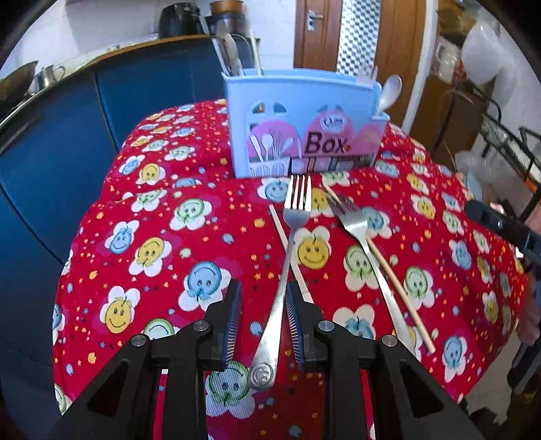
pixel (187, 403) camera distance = 0.041 m
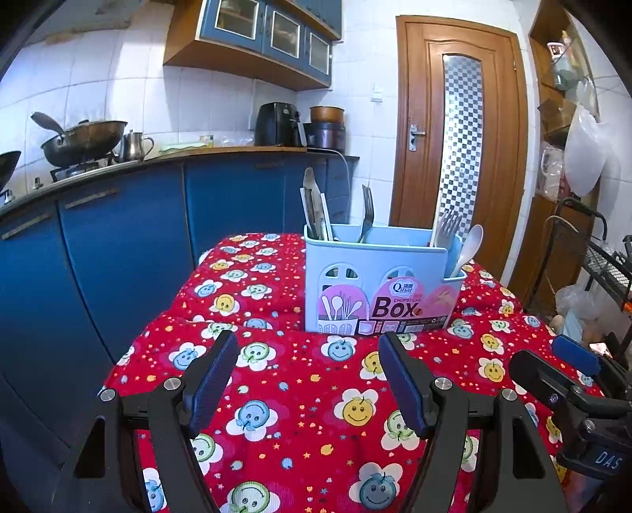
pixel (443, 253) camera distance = 0.223 m
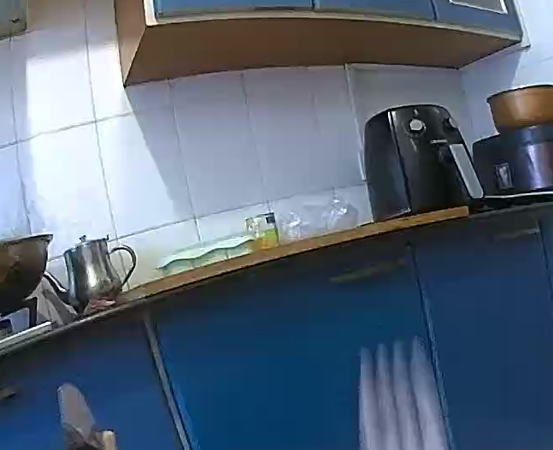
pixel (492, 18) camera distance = 1.397 m
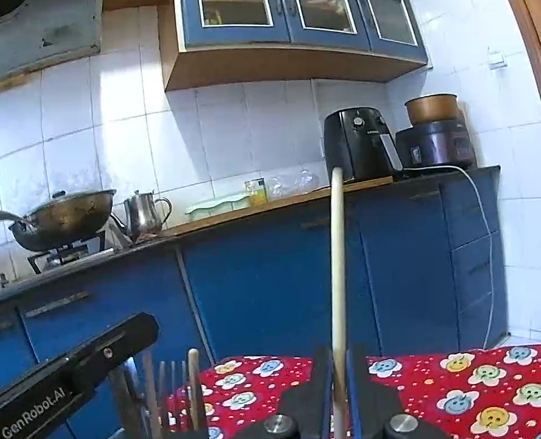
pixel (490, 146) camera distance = 1.210 m
